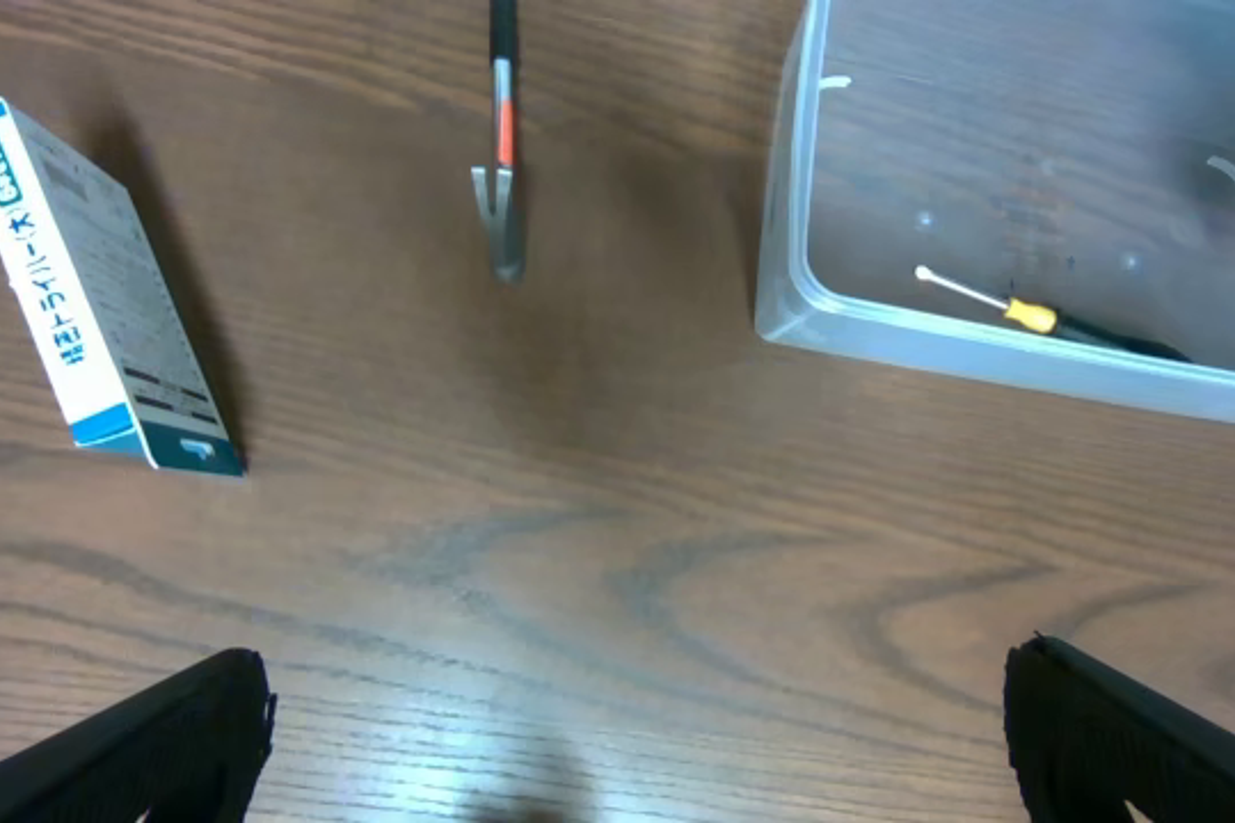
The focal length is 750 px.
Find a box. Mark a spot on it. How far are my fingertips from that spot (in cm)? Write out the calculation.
Where the fingertips would meet: at (633, 675), depth ~ 9.5 cm
Box: at (83, 275), depth ~ 26.6 cm
Ahead = object depth - fingertip depth = 26.6 - 9.5 = 17.1 cm
Right of the fingertips ~ -20.1 cm
Down from the fingertips ~ -8.4 cm
Distance = sqrt(ahead**2 + right**2 + down**2) = sqrt(17.1**2 + (-20.1)**2 + (-8.4)**2) = 27.7 cm
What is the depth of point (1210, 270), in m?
0.41
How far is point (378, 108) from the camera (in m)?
0.36
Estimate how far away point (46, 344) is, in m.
0.26
